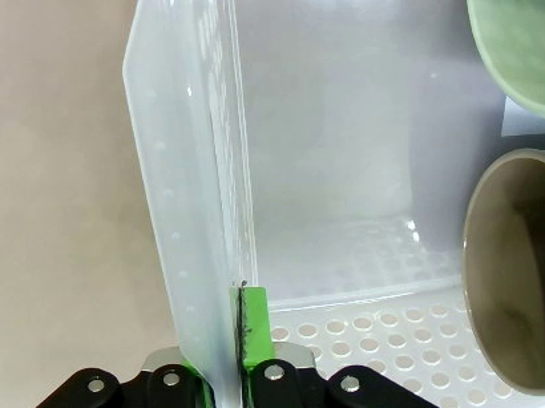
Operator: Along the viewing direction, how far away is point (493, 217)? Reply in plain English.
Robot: The estimated depth of point (493, 217) from the camera is 19.8cm.
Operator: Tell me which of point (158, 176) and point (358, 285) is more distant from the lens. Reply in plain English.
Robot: Comparing how far point (158, 176) and point (358, 285) are from the camera, the farther is point (358, 285).
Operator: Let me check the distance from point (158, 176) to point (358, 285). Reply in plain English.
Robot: Measured in 3D, the distance from point (158, 176) to point (358, 285) is 15.5cm.
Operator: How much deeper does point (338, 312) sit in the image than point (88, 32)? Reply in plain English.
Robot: Compared with point (88, 32), point (338, 312) is farther from the lens by 7.4cm.
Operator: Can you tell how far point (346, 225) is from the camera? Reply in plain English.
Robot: Point (346, 225) is at a depth of 20.2cm.
